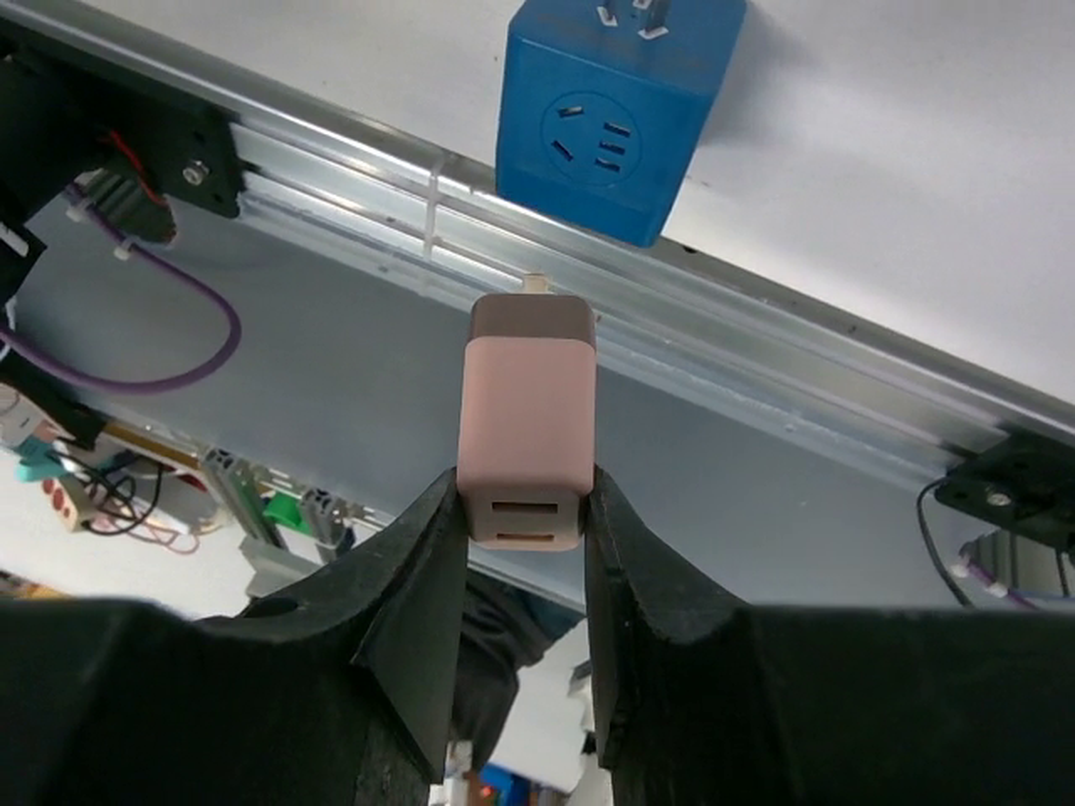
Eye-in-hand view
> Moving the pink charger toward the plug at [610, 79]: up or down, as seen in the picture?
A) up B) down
A
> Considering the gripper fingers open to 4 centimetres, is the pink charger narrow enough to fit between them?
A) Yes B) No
A
